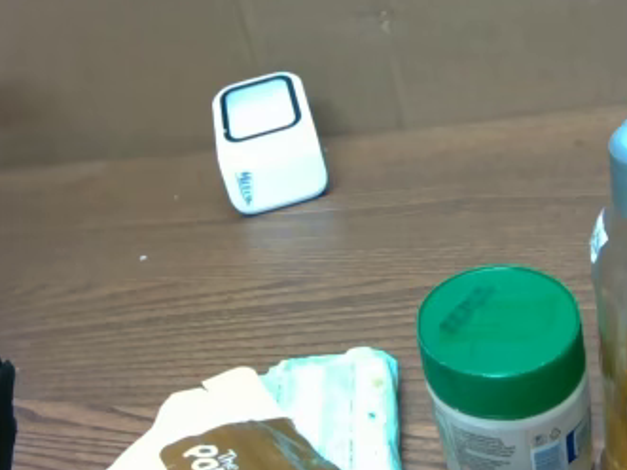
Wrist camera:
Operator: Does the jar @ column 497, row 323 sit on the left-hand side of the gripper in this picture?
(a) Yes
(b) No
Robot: b
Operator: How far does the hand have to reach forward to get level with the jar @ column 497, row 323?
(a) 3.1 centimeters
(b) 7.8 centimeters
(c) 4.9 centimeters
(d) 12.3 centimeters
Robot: d
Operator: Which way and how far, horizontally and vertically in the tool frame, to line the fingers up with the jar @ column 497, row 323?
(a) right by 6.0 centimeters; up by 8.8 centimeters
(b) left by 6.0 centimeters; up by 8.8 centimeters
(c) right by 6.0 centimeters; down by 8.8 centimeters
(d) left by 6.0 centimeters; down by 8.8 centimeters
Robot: c
